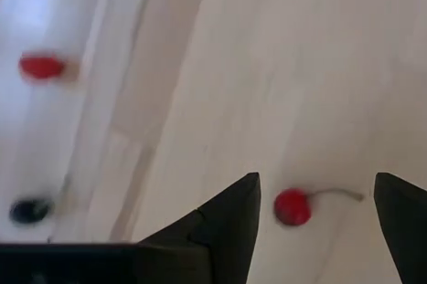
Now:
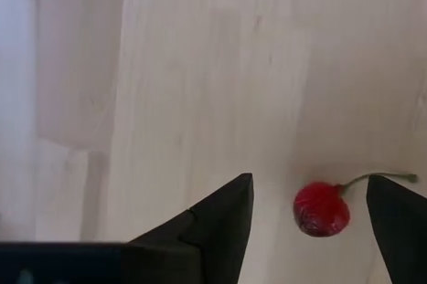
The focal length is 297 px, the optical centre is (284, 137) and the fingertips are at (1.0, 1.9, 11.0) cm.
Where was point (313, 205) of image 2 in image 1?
[287, 205]
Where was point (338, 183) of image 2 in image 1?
[308, 191]
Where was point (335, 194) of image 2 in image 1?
[303, 199]
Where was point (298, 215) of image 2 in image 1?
[276, 208]
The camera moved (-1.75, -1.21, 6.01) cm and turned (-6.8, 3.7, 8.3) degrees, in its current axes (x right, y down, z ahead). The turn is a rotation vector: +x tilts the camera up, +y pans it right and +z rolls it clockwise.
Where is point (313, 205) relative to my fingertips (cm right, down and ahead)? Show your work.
Same point in image 1: (287, 205)
Lens distortion: small
Without the rotation = (287, 205) rotated by (6.8, -3.7, -8.3) degrees = (275, 169)
Parallax in x = 275 - 313 = -38 px
Pixels from centre = 275 - 284 = -9 px
Depth = (focal length * move right - pixels from centre * move ahead) / parallax = (297 * (-1.75) - (-9) * 6.01) / (-38) = (-519.75 - (-54.09)) / (-38) = -465.66 / (-38) = 12.3 cm
Right of the camera = (x - centre x) * depth / focal length = (313 - 284) * 12.3 / 297 = 1.2 cm
Down from the camera = (y - centre y) * depth / focal length = (205 - 137) * 12.3 / 297 = 2.8 cm
From the fingertips = (right, down, depth) - fingertips = (1.2, 2.8, 12.3) - (1.0, 1.9, 11.0) = (0.2, 0.9, 1.3) cm
Would the fingertips close on that exact spot? maybe
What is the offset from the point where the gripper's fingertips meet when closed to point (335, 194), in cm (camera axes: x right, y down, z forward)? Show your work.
Same point in image 1: (303, 199)
Lens distortion: small
Without the rotation = (303, 199) rotated by (6.8, -3.7, -8.3) degrees = (290, 161)
Parallax in x = 290 - 335 = -45 px
Pixels from centre = 290 - 284 = 6 px
Depth = (focal length * move right - pixels from centre * move ahead) / parallax = (297 * (-1.75) - 6 * 6.01) / (-45) = (-519.75 - 36.06) / (-45) = -555.81 / (-45) = 12.4 cm
Right of the camera = (x - centre x) * depth / focal length = (335 - 284) * 12.4 / 297 = 2.1 cm
Down from the camera = (y - centre y) * depth / focal length = (194 - 137) * 12.4 / 297 = 2.4 cm
From the fingertips = (right, down, depth) - fingertips = (2.1, 2.4, 12.4) - (1.0, 1.9, 11.0) = (1.1, 0.5, 1.4) cm
Would the fingertips close on that exact spot? maybe
